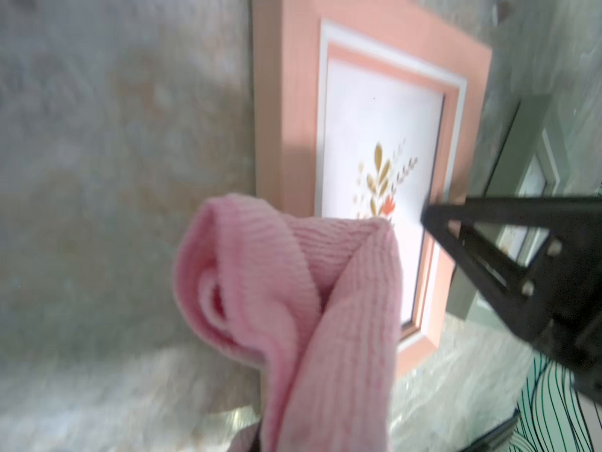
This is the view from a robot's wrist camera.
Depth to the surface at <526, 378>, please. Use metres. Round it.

About 0.50 metres

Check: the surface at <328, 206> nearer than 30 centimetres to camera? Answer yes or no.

Yes

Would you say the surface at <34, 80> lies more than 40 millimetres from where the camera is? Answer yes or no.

Yes

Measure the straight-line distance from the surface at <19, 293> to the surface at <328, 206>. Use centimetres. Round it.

About 11 centimetres

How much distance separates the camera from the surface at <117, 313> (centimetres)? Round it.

About 9 centimetres

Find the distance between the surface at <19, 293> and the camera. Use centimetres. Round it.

About 7 centimetres

